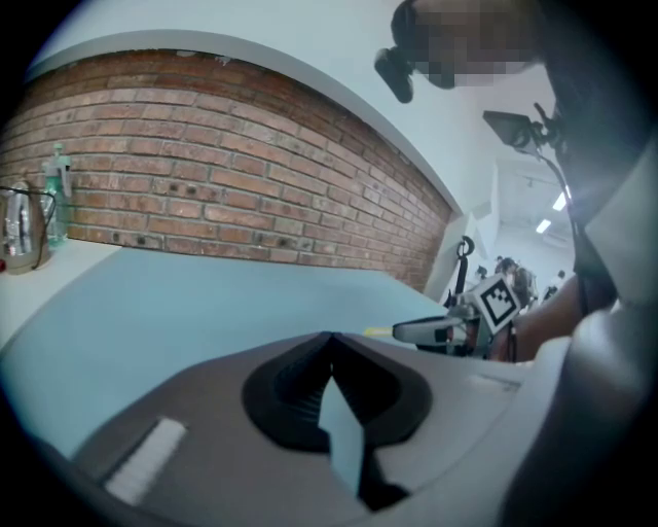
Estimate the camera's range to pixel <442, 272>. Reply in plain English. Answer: I'd estimate 131.9 centimeters.
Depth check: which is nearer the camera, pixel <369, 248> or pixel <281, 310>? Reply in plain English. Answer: Pixel <281, 310> is the nearer one.
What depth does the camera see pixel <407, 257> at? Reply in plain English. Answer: Estimated at 106.3 centimeters.
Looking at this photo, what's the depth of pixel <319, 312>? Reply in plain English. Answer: 37.3 centimeters, roughly.
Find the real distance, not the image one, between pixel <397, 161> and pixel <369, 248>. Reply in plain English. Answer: The distance is about 49.8 centimeters.
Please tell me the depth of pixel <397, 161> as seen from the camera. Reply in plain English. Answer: Its depth is about 71.3 centimeters.
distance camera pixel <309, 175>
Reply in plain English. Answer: The camera is 52.9 centimeters from pixel <309, 175>.
